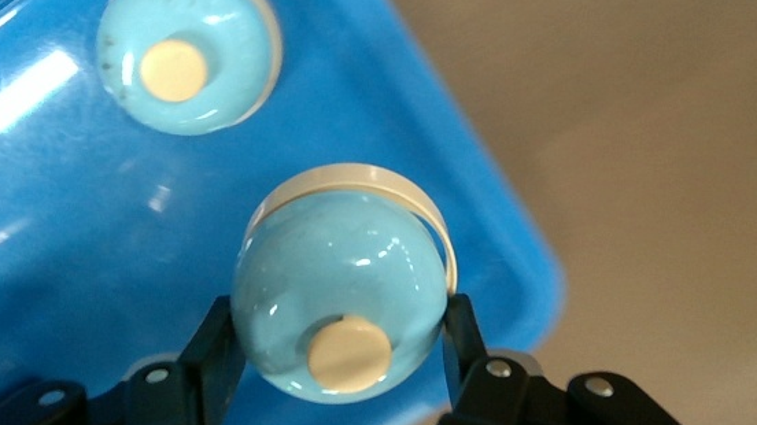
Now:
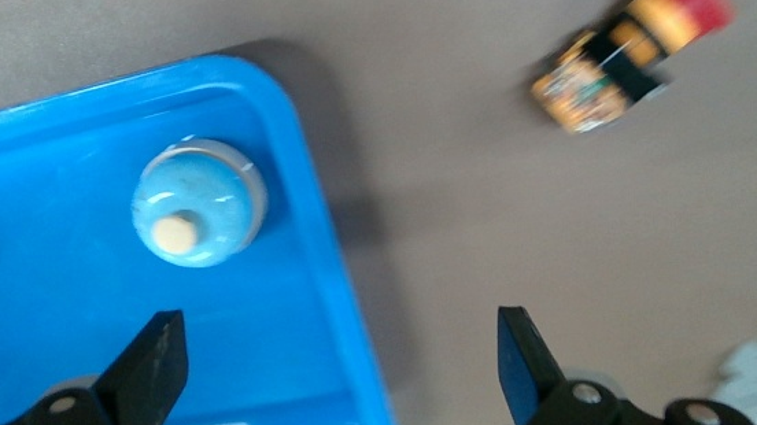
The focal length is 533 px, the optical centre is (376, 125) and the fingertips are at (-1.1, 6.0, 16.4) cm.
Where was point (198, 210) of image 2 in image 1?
[196, 26]
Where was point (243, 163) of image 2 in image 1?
out of view
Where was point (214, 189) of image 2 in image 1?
out of view
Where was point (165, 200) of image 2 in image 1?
[144, 29]
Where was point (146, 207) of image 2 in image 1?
[119, 53]
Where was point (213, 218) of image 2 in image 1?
[221, 35]
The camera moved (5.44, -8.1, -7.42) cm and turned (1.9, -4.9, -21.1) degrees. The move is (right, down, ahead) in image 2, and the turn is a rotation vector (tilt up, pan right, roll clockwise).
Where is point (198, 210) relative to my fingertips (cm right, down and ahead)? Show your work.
Same point in image 1: (196, 26)
Lens distortion: small
Corrected for the turn = (196, 26) rotated by (-1.9, 4.9, 21.1) degrees = (288, -2)
Shift in y = -2 - 210 = -212 px
Pixels from centre = -2 - 125 = -127 px
Depth = (focal length * move down - pixels from centre * move ahead) / shift = (533 * (-8.1) - (-127) * (-7.42)) / (-212) = (-4317.3 - 942.34) / (-212) = -5259.64 / (-212) = 24.8 cm
Right of the camera = (x - centre x) * depth / focal length = (198 - 376) * 24.8 / 533 = -8.3 cm
Down from the camera = (y - centre y) * depth / focal length = (210 - 125) * 24.8 / 533 = 4.0 cm
Offset = (right, down, depth) - fingertips = (-8.3, 4.0, 24.8) - (-1.1, 6.0, 16.4) = (-7.2, -2.0, 8.4) cm
Would the fingertips close on that exact spot? no
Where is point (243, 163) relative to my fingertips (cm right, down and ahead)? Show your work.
Same point in image 1: out of view, so can't triangulate
Estimated depth ≈ 27.1 cm
Right of the camera = (x - centre x) * depth / focal length = (243 - 376) * 27.1 / 533 = -6.8 cm
Down from the camera = (y - centre y) * depth / focal length = (163 - 125) * 27.1 / 533 = 1.9 cm
Offset = (right, down, depth) - fingertips = (-6.8, 1.9, 27.1) - (-1.1, 6.0, 16.4) = (-5.7, -4.1, 10.7) cm
Would the fingertips close on that exact spot? no
